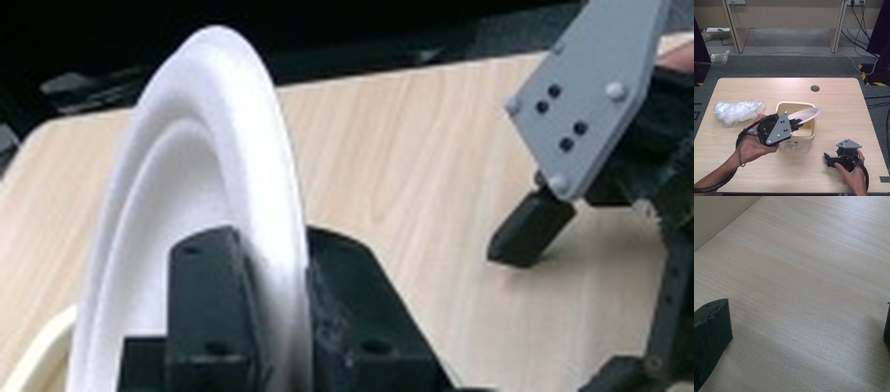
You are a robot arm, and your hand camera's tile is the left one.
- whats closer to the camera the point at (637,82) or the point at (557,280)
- the point at (637,82)
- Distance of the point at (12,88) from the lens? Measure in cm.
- 155.1 cm
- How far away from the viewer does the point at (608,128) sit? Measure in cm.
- 26.3 cm
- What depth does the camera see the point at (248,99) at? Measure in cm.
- 12.5 cm
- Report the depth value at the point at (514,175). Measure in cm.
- 44.9 cm
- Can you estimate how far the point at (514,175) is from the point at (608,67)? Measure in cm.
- 18.3 cm
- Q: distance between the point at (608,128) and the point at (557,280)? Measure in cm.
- 14.8 cm
